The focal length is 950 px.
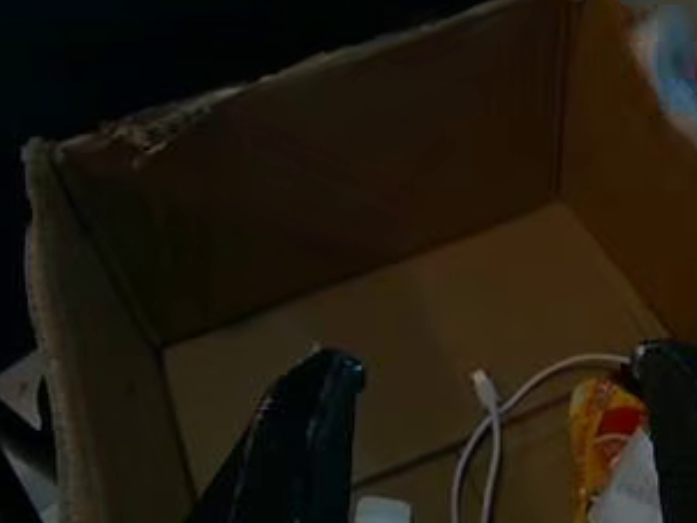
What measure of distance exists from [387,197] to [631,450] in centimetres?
20.8

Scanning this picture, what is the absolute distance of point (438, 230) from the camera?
578 mm

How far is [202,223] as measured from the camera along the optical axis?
508 mm

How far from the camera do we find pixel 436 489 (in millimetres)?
485

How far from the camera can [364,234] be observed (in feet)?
1.834

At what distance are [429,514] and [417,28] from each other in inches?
9.70

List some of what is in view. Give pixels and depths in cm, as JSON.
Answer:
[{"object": "yellow wrapper", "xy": [603, 436], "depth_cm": 44.3}]

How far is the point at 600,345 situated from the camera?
0.522 meters

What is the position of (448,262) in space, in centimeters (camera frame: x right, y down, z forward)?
(6.2, 0.1, 58.1)

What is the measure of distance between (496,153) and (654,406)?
0.454 meters

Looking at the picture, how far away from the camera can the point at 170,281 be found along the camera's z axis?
53.2 centimetres

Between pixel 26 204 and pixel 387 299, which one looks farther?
pixel 387 299

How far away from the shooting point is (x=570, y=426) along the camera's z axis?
47.0 cm

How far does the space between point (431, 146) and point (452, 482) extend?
0.182 metres

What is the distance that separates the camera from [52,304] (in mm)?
385

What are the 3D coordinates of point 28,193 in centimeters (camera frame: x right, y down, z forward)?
(-14.2, -3.1, 43.0)

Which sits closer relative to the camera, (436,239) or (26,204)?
(26,204)
